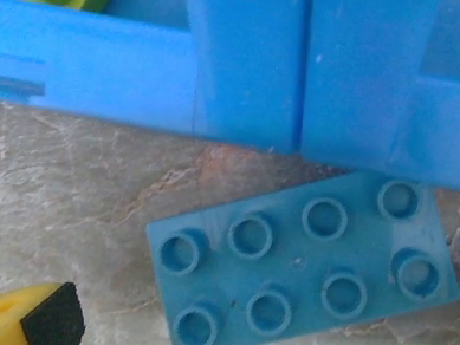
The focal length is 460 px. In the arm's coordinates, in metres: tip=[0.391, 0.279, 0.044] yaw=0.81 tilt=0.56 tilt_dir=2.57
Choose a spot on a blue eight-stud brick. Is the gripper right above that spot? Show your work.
Blue eight-stud brick: pixel (302, 277)
Where the gripper would land: (293, 297)
Error right in the picture ≈ 0.002 m
Error up in the picture ≈ 0.005 m
Picture right, in the arm's axes = (cos(yaw), sin(yaw)) = (cos(0.81), sin(0.81)) = (0.689, 0.724)
Picture up, in the arm's axes = (-sin(yaw), cos(yaw)) = (-0.724, 0.689)
Move = error right × picture right + error up × picture up = 0.002 × (0.689, 0.724) + 0.005 × (-0.724, 0.689) = (-0.002, 0.005) m
New position = tip + move = (0.391, 0.279) + (-0.002, 0.005) = (0.389, 0.284) m
Distance to move = √((-0.002)² + 0.005²) = 0.005 m
Lined up (within 0.02 m)? 0.005 < 0.02, so yes
